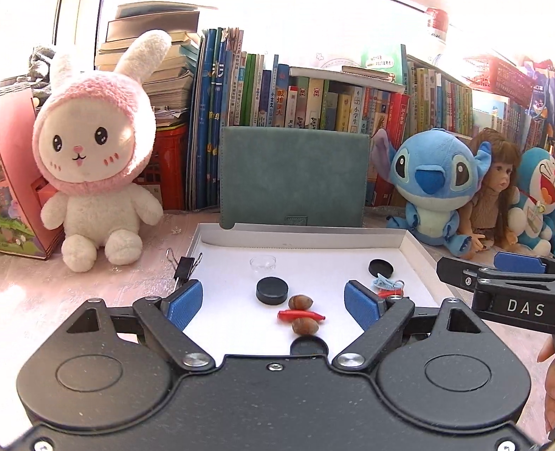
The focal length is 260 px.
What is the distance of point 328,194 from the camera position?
37.3 cm

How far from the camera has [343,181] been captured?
0.37 metres

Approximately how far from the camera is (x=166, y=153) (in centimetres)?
35.3

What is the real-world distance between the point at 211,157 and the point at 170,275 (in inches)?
7.81

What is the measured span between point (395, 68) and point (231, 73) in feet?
0.98

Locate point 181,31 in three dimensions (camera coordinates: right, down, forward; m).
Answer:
(-0.146, -0.296, 0.302)

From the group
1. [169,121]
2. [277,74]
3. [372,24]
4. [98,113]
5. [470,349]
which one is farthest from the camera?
[372,24]

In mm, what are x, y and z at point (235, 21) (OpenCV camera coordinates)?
(-102, -497, 495)

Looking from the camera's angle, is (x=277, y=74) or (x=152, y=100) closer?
(x=152, y=100)

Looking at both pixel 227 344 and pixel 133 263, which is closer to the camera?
pixel 227 344

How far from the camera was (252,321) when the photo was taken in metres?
0.24

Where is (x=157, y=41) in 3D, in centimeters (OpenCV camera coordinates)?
(-14.8, -22.6, 24.2)

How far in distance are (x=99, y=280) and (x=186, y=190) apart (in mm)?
209

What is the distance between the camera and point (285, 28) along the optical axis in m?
0.50

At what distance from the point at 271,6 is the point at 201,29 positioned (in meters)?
0.32

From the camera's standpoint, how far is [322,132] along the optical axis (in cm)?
34.8

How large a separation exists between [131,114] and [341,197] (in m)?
0.30

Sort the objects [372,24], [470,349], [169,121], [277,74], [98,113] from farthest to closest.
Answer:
[372,24]
[277,74]
[169,121]
[98,113]
[470,349]

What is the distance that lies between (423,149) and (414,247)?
0.464 feet

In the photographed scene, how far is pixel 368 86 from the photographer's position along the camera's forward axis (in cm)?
37.7

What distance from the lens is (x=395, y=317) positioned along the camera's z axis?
81 mm

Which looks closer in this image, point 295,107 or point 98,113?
point 98,113

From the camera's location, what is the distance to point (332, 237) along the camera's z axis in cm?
35.3
